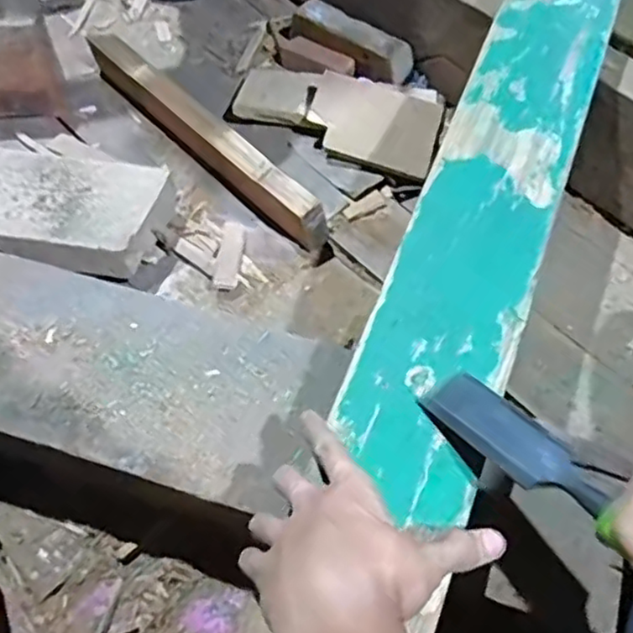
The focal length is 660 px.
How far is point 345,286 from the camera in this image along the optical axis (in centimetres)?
65.6

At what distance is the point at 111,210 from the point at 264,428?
0.282 meters

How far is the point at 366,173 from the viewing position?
28.36 inches

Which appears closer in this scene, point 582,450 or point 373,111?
point 582,450

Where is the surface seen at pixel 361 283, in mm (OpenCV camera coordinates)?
(45, -33, 658)

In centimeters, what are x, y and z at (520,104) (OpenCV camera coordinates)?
(16.8, -17.4, 54.1)

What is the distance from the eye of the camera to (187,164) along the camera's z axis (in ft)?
2.441

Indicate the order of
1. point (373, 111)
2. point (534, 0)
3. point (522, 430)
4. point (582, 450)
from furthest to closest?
point (373, 111) → point (534, 0) → point (582, 450) → point (522, 430)

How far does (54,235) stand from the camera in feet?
2.010

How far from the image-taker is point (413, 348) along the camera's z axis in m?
0.437

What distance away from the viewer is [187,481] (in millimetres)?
452

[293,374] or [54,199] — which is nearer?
[293,374]

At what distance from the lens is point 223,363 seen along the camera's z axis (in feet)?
1.652

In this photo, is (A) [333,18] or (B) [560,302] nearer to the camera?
(B) [560,302]

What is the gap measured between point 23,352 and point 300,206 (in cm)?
27.7

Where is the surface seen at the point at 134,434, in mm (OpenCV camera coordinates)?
(-130, 84, 470)

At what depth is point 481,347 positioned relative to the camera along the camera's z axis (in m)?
0.436

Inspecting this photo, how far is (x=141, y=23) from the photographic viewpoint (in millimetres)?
909

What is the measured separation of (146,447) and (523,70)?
432 mm

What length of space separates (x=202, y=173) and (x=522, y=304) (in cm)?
42.4

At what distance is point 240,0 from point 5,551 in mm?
791

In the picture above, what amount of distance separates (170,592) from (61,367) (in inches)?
7.43

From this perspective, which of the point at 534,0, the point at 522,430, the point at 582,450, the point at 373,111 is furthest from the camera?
the point at 373,111
